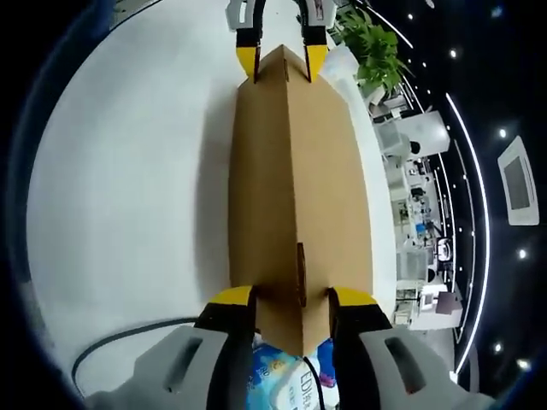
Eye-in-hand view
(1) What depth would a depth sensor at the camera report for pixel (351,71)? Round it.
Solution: approximately 53 cm
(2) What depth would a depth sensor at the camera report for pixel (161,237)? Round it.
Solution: approximately 12 cm
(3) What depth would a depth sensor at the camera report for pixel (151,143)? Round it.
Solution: approximately 12 cm
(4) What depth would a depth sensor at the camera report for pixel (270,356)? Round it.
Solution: approximately 14 cm
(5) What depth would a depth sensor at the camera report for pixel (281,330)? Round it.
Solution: approximately 11 cm
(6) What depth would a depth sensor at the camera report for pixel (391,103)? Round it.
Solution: approximately 467 cm
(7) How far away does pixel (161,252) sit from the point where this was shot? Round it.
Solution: approximately 12 cm
